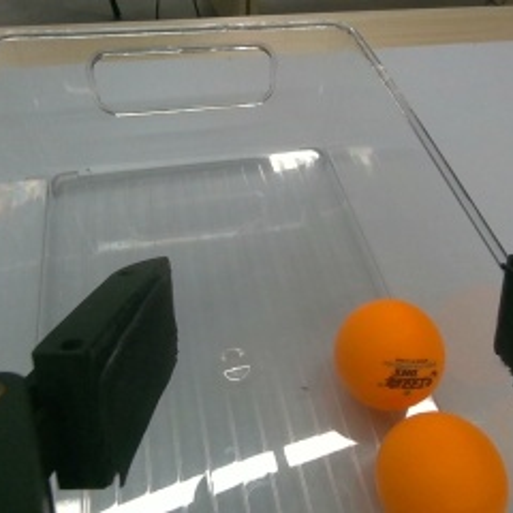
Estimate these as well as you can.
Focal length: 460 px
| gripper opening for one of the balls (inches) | 1.5 |
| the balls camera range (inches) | 6.1 |
